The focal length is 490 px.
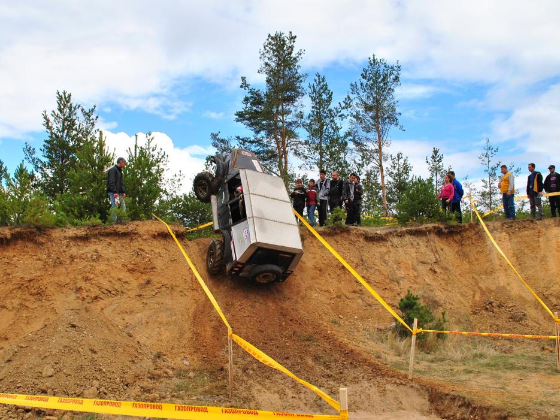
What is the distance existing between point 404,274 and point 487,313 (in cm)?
242

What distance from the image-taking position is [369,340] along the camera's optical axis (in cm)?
1146

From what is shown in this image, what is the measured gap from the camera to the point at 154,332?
10193 mm

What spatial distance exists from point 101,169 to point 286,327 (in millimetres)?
6697

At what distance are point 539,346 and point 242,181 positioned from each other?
7.83 m

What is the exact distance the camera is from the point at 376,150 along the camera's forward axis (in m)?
27.5

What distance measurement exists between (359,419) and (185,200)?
11427mm

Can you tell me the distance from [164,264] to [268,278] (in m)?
2.59

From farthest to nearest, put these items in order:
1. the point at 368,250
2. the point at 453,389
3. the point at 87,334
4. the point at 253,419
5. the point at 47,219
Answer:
the point at 368,250 > the point at 47,219 > the point at 87,334 > the point at 453,389 > the point at 253,419

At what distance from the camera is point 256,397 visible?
26.3ft

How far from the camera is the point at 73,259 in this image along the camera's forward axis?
11194mm

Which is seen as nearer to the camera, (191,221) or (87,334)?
(87,334)

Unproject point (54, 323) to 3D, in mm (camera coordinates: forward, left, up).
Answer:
(9463, 4343, -2177)

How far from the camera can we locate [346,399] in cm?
507

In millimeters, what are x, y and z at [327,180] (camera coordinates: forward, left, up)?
(15610, -1511, 926)

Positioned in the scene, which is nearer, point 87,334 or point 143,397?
point 143,397

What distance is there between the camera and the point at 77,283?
35.0ft

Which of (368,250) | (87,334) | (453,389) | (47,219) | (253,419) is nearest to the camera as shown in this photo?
(253,419)

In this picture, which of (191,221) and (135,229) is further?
(191,221)

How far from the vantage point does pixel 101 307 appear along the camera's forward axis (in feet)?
34.0

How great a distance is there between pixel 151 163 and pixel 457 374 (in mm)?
9558

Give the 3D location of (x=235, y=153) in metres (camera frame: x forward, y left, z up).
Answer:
(12.65, 1.14, 1.46)

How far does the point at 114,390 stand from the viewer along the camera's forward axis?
318 inches
